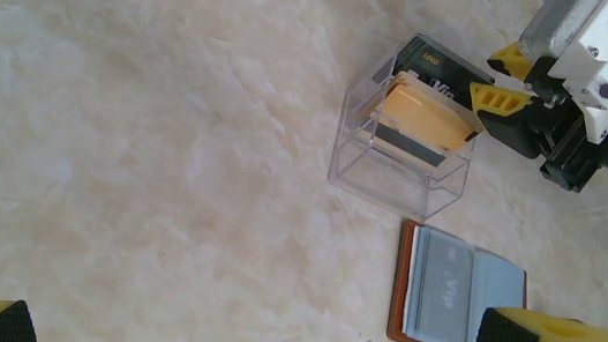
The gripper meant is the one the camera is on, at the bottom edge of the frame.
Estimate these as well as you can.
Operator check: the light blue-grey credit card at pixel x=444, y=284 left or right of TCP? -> Right
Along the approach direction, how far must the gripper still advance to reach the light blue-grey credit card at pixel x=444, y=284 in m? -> 0.237 metres
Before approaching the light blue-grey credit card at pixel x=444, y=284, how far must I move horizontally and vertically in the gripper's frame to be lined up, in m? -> 0.165 metres right; 0.196 metres down
